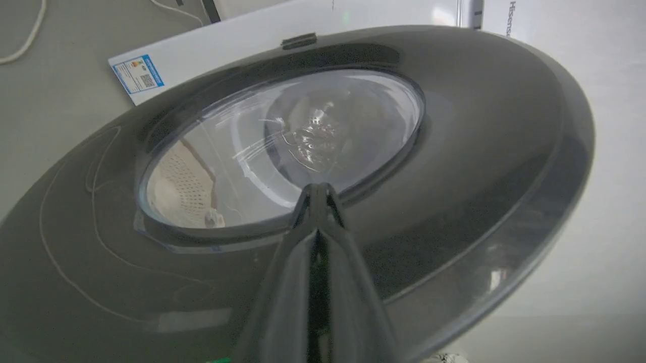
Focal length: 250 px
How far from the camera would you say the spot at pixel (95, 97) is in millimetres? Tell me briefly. From the viewpoint of this photo, the spot at pixel (95, 97) is 509mm away.
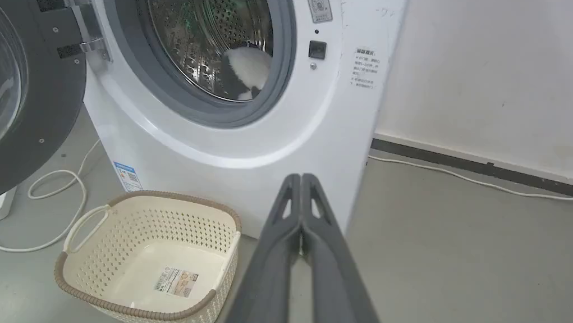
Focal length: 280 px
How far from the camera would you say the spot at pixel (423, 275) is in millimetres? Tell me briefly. From the viewpoint of this photo, the spot at pixel (423, 275) is 625mm away.
